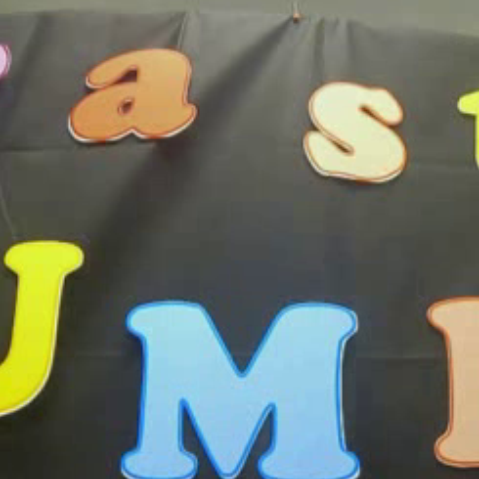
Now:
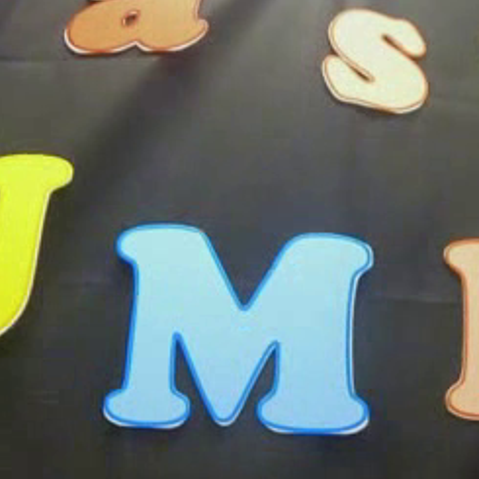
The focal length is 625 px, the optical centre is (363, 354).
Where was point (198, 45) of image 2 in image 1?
[189, 130]
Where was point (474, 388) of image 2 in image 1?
[461, 437]
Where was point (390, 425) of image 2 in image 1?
[382, 475]
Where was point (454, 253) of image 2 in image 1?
[437, 312]
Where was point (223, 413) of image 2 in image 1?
[228, 469]
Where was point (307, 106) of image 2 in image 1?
[293, 181]
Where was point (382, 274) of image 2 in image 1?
[368, 337]
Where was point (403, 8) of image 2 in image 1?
[380, 76]
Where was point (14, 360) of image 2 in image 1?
[40, 425]
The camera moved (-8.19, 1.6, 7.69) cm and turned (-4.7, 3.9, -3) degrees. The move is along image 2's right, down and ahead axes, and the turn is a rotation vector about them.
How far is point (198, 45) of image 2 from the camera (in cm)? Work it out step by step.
Same point in image 1: (189, 130)
Lens distortion: too large to triangulate
Depth by eye: about 86.1 cm
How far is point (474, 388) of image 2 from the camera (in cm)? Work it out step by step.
Same point in image 1: (461, 437)
Lens distortion: too large to triangulate
Depth by eye: about 91.9 cm
